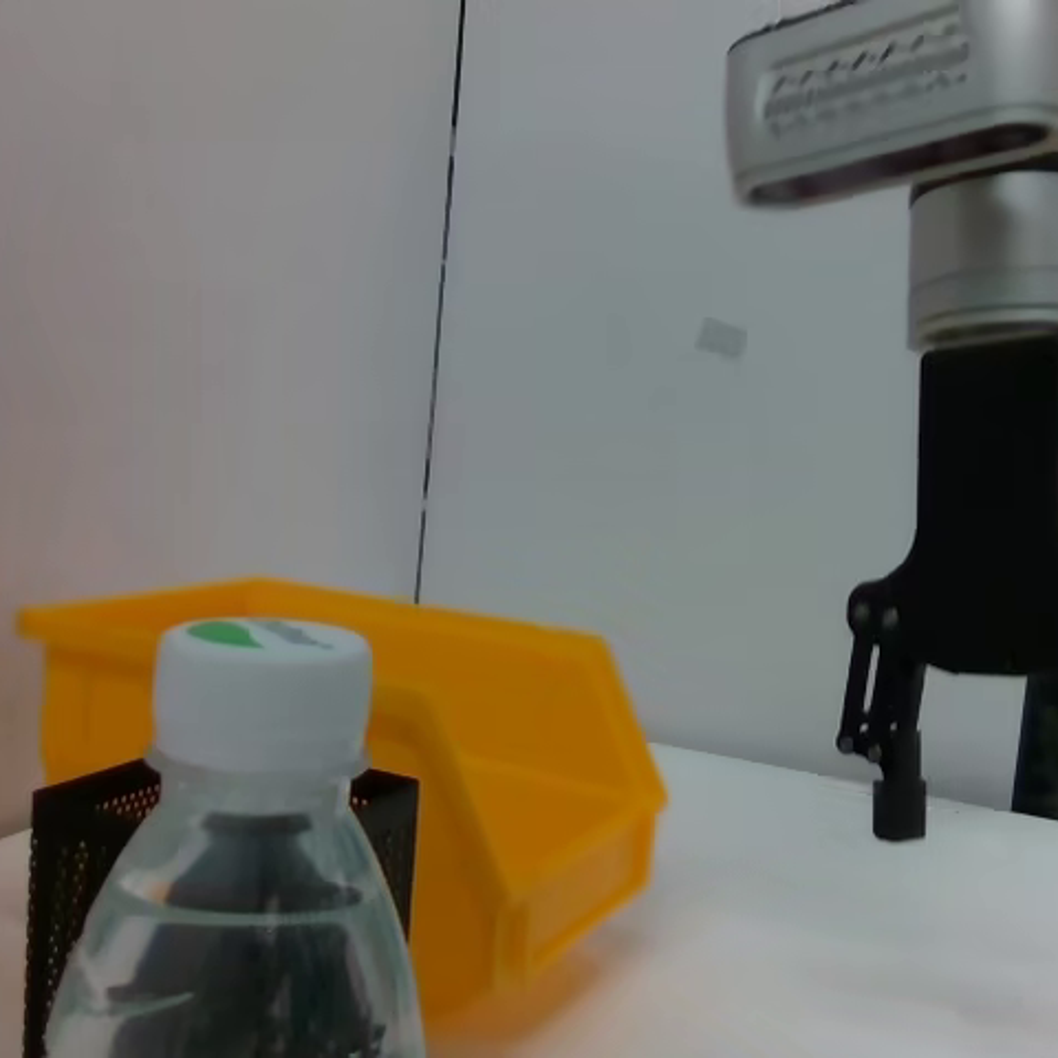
* **the yellow bin z distance from camera (centimeters):** 55.1
* **the bottle cap z distance from camera (centimeters):** 18.7
* **the bottle cap_width (centimeters):** 3.0
